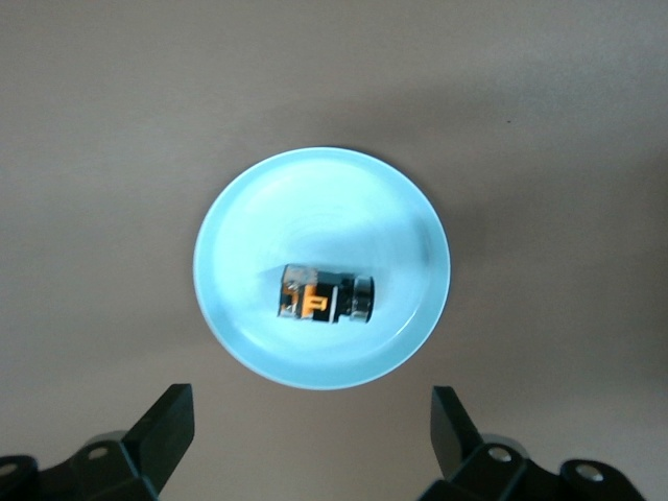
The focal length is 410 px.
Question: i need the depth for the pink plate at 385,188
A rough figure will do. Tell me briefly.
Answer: I can't spot any pink plate.

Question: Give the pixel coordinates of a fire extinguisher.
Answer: I'd need a view that shows the fire extinguisher, and this one doesn't.

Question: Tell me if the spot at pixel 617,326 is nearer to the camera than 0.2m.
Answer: Nope.

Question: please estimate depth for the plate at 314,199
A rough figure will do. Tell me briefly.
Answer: I'd estimate 0.29m.

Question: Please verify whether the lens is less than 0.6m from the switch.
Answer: Yep.

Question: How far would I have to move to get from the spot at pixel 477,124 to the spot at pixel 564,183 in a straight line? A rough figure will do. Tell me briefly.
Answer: Roughly 0.08m.

